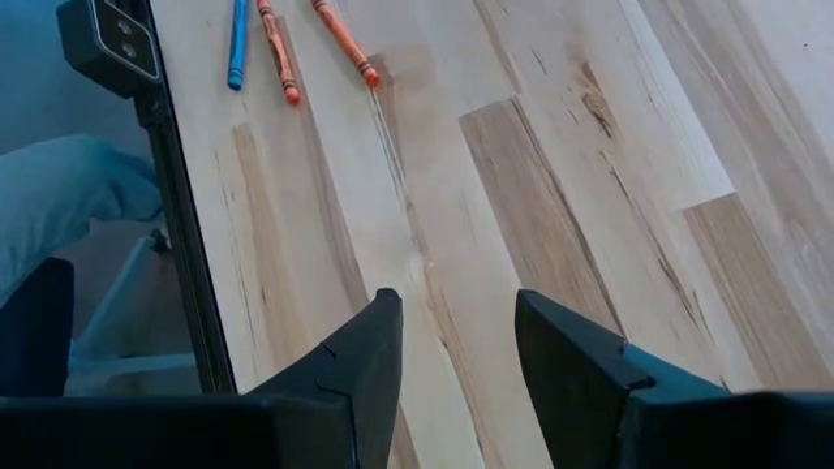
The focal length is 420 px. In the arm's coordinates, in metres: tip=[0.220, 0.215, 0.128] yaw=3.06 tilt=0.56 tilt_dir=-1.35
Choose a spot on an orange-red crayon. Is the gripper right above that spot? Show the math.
Orange-red crayon: at (334, 25)
Where the gripper would land: (487, 307)
Gap right in the image ≈ -0.099 m
Gap up in the image ≈ 0.188 m
Image right, in the arm's axes = (cos(yaw), sin(yaw)) = (cos(3.06), sin(3.06)) = (-0.997, 0.082)
Image up, in the arm's axes = (-sin(yaw), cos(yaw)) = (-0.082, -0.997)
Move = gap right × image right + gap up × image up = -0.099 × (-0.997, 0.082) + 0.188 × (-0.082, -0.997) = (0.083, -0.196) m
Target = tip + move = (0.220, 0.215) + (0.083, -0.196) = (0.303, 0.019) m
Distance to move = √(0.083² + (-0.196)²) = 0.213 m
Lined up (within 0.02 m)? 0.213 ≥ 0.02, so no
